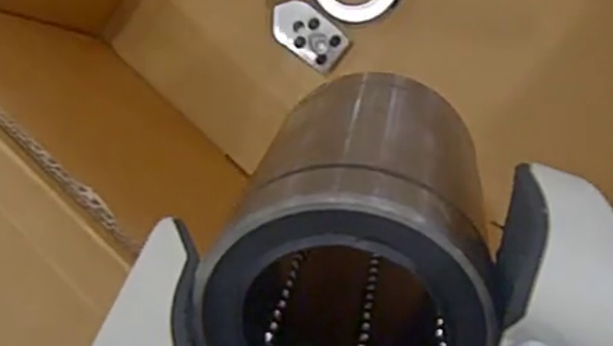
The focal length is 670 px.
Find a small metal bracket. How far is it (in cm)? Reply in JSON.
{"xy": [307, 32], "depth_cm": 35.5}
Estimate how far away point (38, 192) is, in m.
0.244
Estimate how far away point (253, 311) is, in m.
0.107
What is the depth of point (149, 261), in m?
0.111
